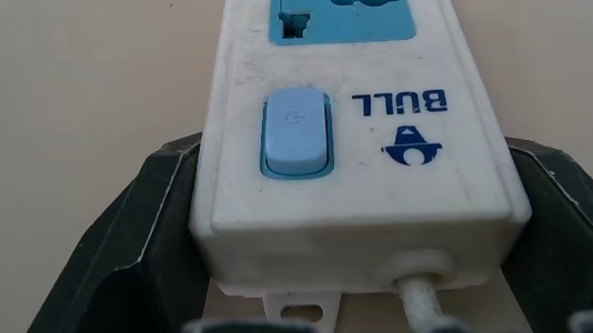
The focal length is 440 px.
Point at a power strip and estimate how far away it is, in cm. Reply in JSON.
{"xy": [357, 172], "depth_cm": 7.1}
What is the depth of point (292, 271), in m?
0.075
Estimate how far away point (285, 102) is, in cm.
7.7
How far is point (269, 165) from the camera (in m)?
0.071
